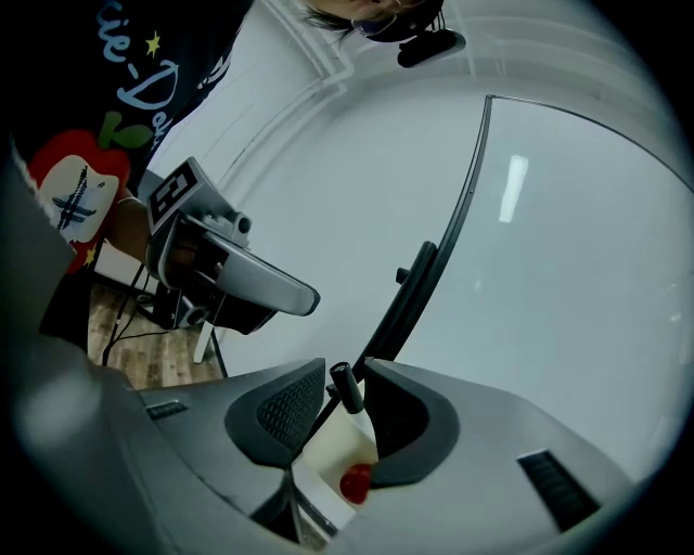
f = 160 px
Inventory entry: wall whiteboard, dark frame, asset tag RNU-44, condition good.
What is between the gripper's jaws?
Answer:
A small black cylindrical object is between the tips of the two jaws.
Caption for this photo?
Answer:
Gripper view of a person beside a whiteboard
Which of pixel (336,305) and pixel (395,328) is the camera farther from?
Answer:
Pixel (336,305)
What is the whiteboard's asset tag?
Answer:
RNU-44
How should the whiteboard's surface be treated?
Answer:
Wipe it gently with a soft cloth and avoid scratching it with hard edges.
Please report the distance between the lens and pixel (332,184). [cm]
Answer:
Roughly 92.7 cm
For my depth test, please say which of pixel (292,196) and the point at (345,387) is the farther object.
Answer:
Pixel (292,196)
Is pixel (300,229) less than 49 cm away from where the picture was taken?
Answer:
No
